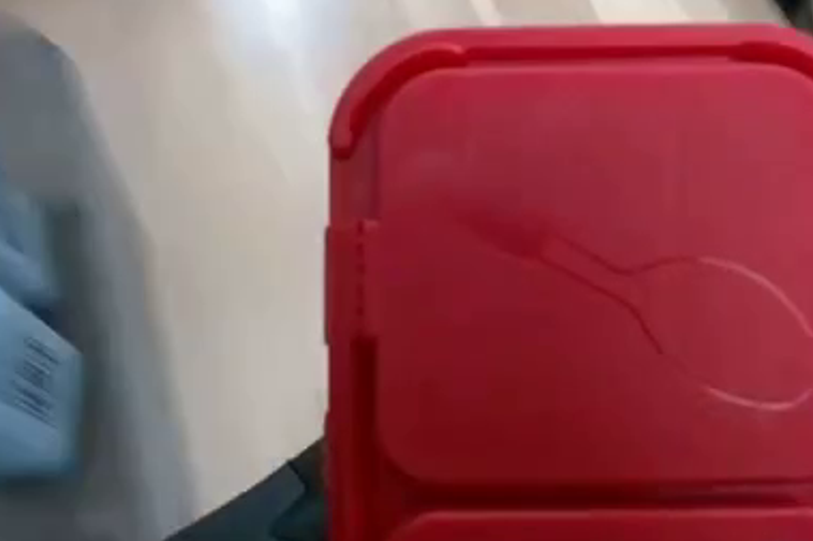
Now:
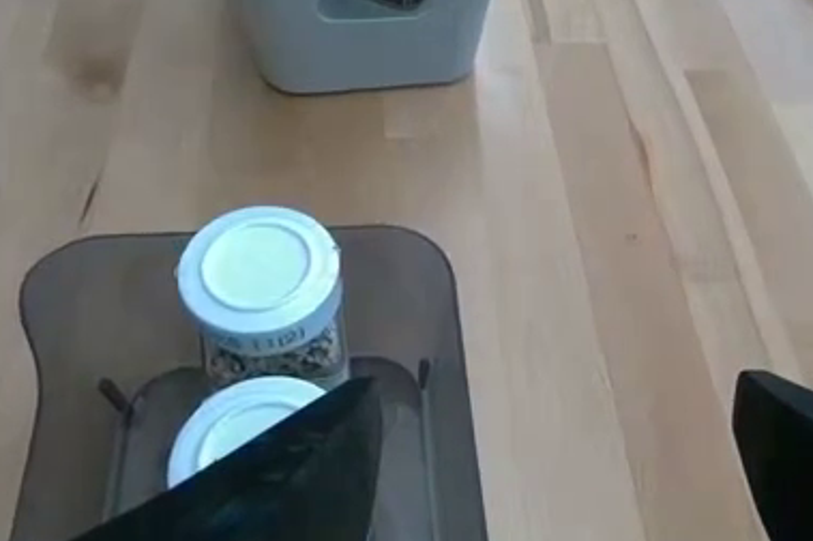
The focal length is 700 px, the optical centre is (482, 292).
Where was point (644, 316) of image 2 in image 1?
hidden
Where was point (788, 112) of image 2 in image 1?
out of view
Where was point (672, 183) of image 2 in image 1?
out of view
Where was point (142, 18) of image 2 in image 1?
out of view
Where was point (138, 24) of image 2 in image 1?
out of view
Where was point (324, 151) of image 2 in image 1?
out of view
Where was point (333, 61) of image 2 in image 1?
out of view
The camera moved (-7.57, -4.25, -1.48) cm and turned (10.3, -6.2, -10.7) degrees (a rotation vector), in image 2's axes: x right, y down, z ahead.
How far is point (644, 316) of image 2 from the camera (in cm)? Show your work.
In image 1: hidden, so can't triangulate
Depth ≈ 33.5 cm
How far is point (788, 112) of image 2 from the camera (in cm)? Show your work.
In image 1: out of view, so can't triangulate
Depth ≈ 42.8 cm
